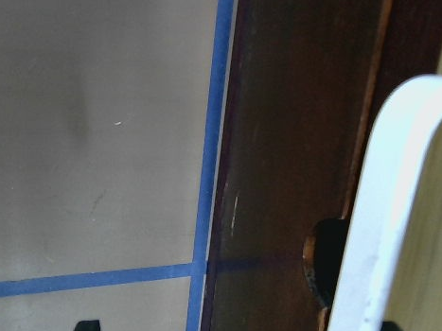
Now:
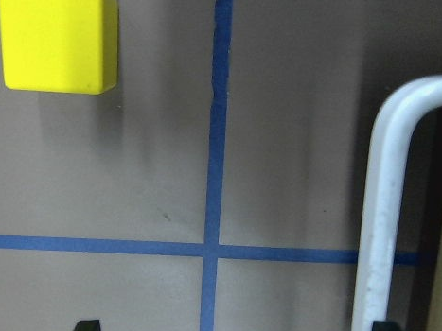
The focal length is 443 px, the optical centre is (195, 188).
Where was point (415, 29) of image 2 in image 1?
out of view
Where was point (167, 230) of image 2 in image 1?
out of view
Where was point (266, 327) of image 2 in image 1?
out of view
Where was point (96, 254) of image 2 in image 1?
out of view
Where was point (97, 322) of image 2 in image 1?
on the gripper
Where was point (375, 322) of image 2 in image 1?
on the gripper
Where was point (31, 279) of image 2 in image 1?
out of view
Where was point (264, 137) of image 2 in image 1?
out of view
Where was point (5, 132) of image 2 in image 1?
out of view
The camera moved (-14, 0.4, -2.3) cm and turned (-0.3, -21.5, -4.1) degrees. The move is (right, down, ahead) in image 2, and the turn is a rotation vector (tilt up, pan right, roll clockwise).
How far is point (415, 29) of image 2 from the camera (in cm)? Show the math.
Match in image 1: out of view, so can't triangulate
Depth by eye ≈ 26.1 cm
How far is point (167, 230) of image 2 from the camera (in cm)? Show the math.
Match in image 1: out of view, so can't triangulate
Depth by eye ≈ 30.2 cm
